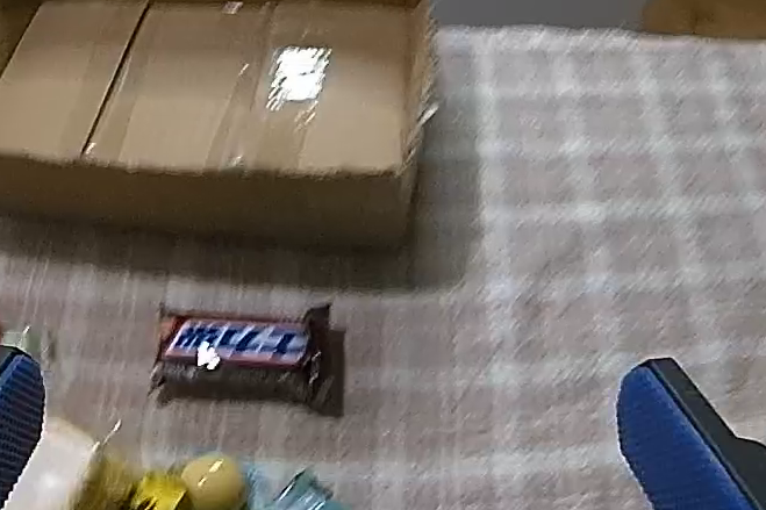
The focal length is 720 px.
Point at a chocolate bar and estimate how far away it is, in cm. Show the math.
Location: (206, 353)
Opposite edges: (156, 360), (338, 360)
Size in the image = 338 − 156 = 182 px
Physical size ≈ 7.3 cm
Depth = focal length × physical size ÷ size in the image = 720 × 7.3 ÷ 182 = 28.9 cm
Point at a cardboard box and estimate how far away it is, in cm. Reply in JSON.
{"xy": [206, 74], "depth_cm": 38.9}
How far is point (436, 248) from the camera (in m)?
0.321
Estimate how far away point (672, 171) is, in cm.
33.7
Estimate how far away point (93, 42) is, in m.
0.410
